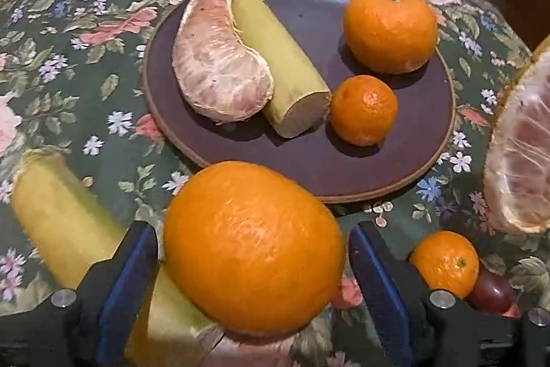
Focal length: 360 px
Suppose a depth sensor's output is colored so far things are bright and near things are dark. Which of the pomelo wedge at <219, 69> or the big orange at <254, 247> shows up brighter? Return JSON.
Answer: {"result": "the pomelo wedge"}
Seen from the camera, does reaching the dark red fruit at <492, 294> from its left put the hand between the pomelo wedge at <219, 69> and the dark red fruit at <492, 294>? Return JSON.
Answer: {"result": "yes"}
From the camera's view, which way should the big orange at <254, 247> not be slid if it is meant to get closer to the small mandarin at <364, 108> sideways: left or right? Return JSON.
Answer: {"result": "left"}
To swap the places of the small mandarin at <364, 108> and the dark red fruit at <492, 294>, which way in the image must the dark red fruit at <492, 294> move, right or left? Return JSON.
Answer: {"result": "left"}
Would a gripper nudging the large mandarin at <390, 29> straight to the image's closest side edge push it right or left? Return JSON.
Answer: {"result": "right"}
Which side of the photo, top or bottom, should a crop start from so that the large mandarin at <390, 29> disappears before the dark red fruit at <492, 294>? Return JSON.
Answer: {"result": "top"}
